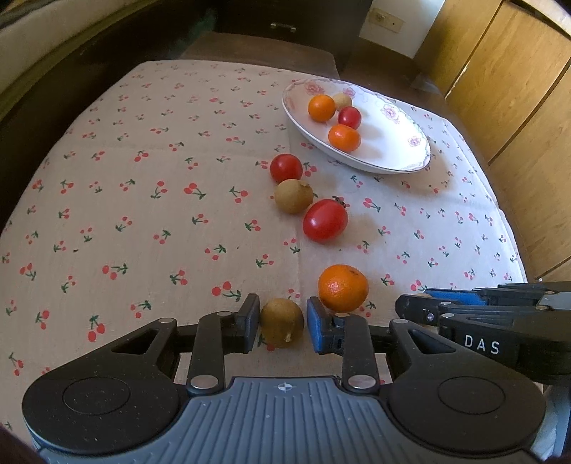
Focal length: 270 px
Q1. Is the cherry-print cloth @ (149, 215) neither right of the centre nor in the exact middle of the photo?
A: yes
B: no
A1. A

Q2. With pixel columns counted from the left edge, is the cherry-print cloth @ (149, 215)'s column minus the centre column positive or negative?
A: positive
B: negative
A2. B

